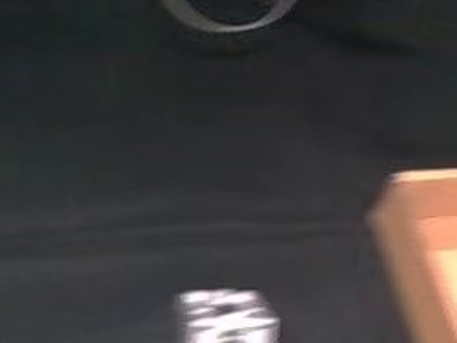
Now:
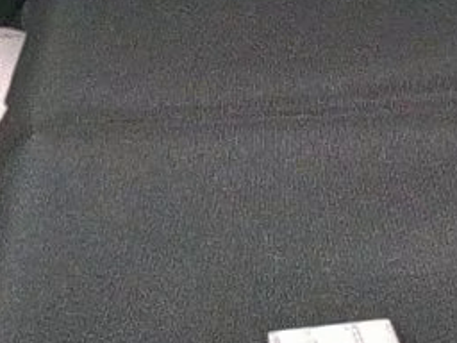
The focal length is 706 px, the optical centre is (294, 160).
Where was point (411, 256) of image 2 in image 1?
out of view
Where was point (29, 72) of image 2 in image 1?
out of view
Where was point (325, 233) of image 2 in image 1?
[54, 334]
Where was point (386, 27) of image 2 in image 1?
[106, 179]
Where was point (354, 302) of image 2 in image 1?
out of view
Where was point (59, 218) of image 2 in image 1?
out of view
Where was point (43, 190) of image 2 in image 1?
out of view
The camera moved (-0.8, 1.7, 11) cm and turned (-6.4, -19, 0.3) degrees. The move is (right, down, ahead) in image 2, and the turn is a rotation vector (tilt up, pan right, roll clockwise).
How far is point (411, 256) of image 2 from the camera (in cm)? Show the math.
Same point in image 1: out of view, so can't triangulate
Depth by eye ≈ 21.2 cm
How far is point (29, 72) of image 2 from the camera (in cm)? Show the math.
Same point in image 1: out of view, so can't triangulate
Depth by eye ≈ 25.2 cm
